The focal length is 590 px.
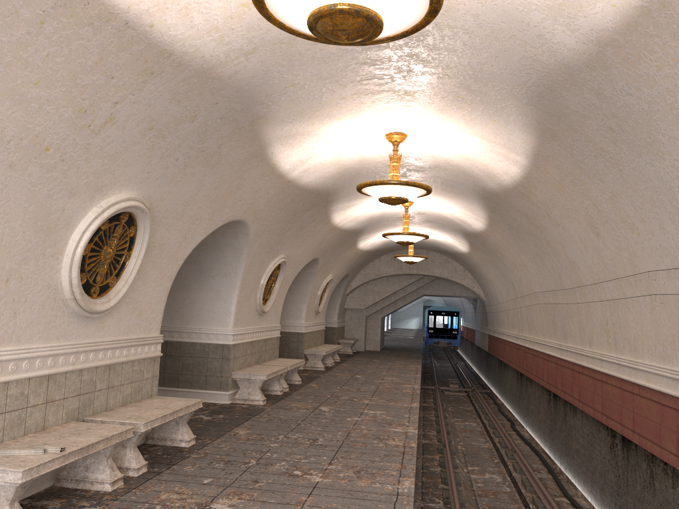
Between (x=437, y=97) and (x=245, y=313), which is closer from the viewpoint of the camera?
(x=437, y=97)

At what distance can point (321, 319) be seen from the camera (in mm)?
18397

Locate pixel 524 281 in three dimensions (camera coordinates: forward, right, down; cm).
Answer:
(1273, 401, 58)

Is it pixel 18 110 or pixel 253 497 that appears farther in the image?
pixel 253 497

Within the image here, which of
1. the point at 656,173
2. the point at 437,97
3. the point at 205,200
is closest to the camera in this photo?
the point at 656,173

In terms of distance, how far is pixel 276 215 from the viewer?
31.3ft

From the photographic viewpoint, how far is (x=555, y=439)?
11.0 metres

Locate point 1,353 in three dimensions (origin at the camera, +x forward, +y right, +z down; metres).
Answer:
(4.45, -2.56, 0.75)

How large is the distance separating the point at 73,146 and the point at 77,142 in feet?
0.15

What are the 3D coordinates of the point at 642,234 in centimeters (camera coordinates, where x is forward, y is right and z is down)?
(574, 296, -19)

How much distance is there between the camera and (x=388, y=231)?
16.8m

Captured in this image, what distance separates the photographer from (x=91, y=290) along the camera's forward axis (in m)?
5.55

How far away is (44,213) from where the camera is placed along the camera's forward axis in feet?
15.0

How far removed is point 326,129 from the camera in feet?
24.0

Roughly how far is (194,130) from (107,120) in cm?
115

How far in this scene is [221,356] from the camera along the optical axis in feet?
32.2

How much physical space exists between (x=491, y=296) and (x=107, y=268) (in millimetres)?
15805

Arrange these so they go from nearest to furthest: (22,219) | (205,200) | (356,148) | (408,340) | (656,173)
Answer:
(22,219)
(656,173)
(205,200)
(356,148)
(408,340)

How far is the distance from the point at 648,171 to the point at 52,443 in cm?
529

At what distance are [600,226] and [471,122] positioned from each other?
1894mm

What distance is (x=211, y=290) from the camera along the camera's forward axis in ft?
32.5

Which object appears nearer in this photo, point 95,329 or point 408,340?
point 95,329

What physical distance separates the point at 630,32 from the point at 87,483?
5420mm
